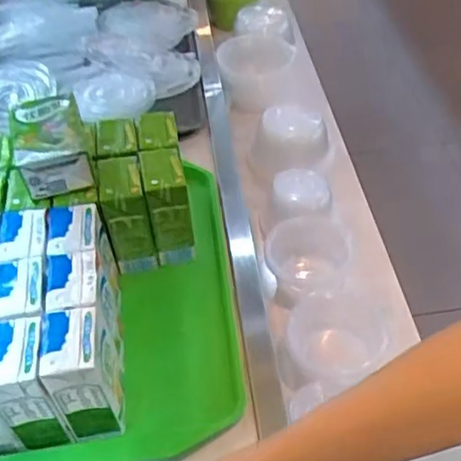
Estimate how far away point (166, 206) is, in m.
0.616
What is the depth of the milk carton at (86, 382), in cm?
50.9
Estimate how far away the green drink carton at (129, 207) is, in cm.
63.3
